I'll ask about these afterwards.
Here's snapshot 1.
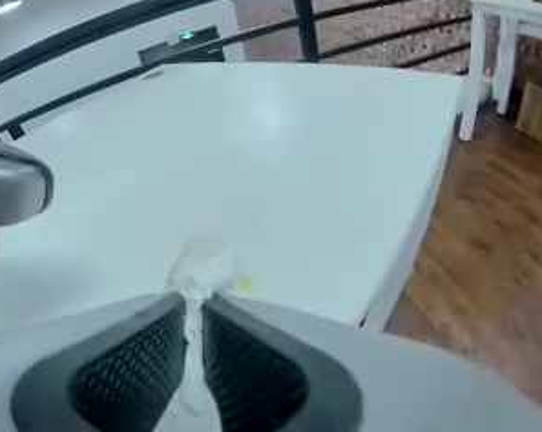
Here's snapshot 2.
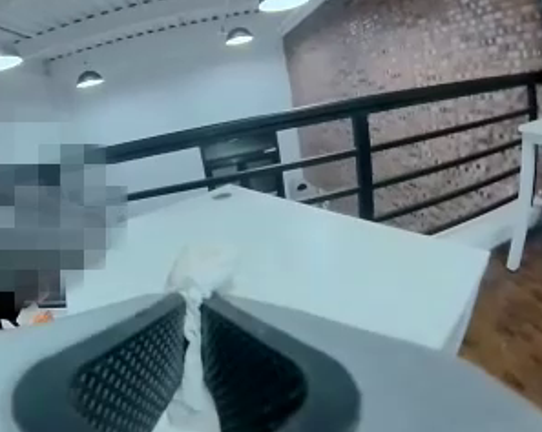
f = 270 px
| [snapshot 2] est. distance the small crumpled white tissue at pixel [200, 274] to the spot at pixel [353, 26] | 167 inches |
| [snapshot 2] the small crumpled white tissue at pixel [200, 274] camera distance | 4 inches |
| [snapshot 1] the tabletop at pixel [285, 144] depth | 12 inches |
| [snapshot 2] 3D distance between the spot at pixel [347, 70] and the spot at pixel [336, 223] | 156 inches |
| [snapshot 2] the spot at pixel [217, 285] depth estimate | 4 inches |
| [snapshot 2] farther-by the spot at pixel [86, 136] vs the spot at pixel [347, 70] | 28 inches |
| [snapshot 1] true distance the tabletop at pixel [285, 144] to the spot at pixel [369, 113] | 4 inches |
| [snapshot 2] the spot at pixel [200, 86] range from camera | 196 inches |
